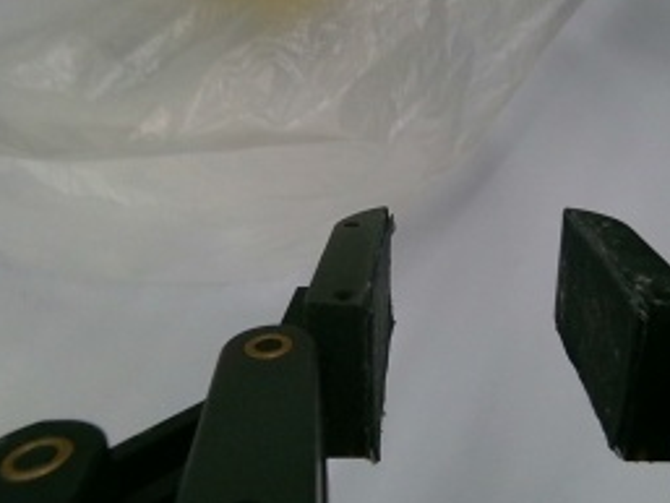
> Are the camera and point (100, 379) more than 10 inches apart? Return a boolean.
false
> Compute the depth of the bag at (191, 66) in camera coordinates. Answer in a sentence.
The camera is 10.5 inches from the bag at (191, 66).
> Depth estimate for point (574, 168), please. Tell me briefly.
11.6 inches from the camera.
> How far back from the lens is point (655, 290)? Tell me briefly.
2.8 inches from the camera.
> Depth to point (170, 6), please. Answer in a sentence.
The camera is 10.9 inches from point (170, 6).
